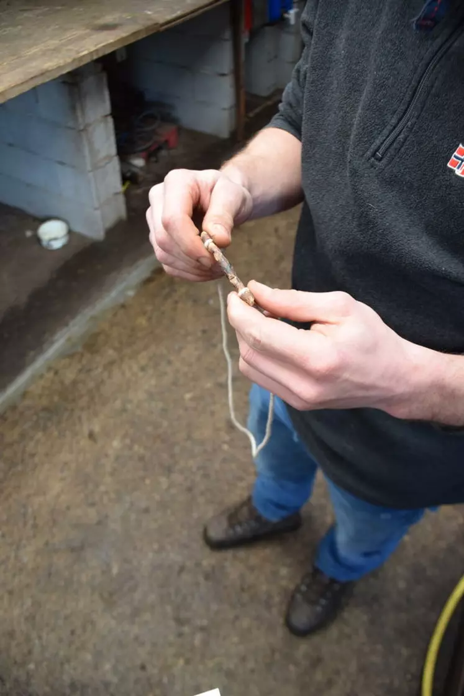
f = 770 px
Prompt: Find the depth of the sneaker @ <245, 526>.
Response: The camera is 171 centimeters from the sneaker @ <245, 526>.

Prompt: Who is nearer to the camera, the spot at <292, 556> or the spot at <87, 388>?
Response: Looks like the spot at <292, 556>.

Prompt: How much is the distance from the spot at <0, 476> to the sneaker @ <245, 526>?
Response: roughly 61 centimeters

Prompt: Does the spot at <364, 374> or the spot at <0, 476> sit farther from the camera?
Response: The spot at <0, 476> is farther.

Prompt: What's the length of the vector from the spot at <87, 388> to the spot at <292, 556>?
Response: Around 71 centimeters, point to point.

